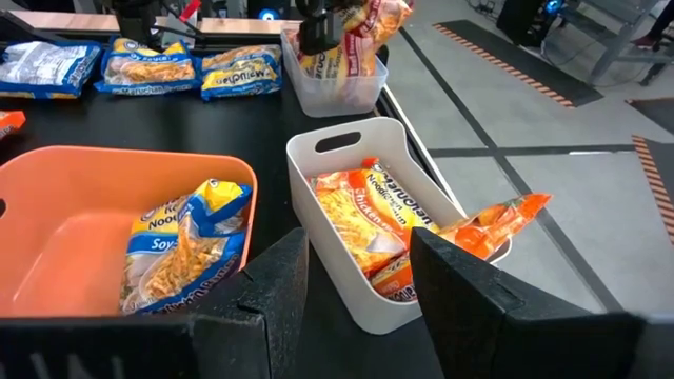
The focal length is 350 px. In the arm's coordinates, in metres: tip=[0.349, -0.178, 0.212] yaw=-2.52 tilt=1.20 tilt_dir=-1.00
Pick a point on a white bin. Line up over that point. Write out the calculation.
White bin: pixel (312, 201)
Going straight down, the gripper lands: below the image
Gap right in the image ≈ -0.013 m
Gap up in the image ≈ 0.147 m
Image right, in the arm's axes = (cos(yaw), sin(yaw)) = (cos(-2.52), sin(-2.52)) = (-0.813, -0.582)
Image up, in the arm's axes = (-sin(yaw), cos(yaw)) = (0.582, -0.813)
Move = gap right × image right + gap up × image up = -0.013 × (-0.813, -0.582) + 0.147 × (0.582, -0.813) = (0.096, -0.112) m
Goal = tip + move = (0.349, -0.178) + (0.096, -0.112) = (0.445, -0.290) m
Length of the move = √(0.096² + (-0.112)²) = 0.148 m
Lined up before moving (within 0.02 m)? 0.148 ≥ 0.02, so no
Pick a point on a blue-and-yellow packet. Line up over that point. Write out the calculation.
Blue-and-yellow packet: pixel (180, 253)
Going straight down, the gripper lands: below the image
Gap right in the image ≈ -0.107 m
Gap up in the image ≈ 0.088 m
Image right, in the arm's axes = (cos(yaw), sin(yaw)) = (cos(-2.52), sin(-2.52)) = (-0.813, -0.582)
Image up, in the arm's axes = (-sin(yaw), cos(yaw)) = (0.582, -0.813)
Move = gap right × image right + gap up × image up = -0.107 × (-0.813, -0.582) + 0.088 × (0.582, -0.813) = (0.138, -0.009) m
Goal = tip + move = (0.349, -0.178) + (0.138, -0.009) = (0.487, -0.187) m
Length of the move = √(0.138² + (-0.009)²) = 0.138 m
Lined up before moving (within 0.02 m)? 0.138 ≥ 0.02, so no
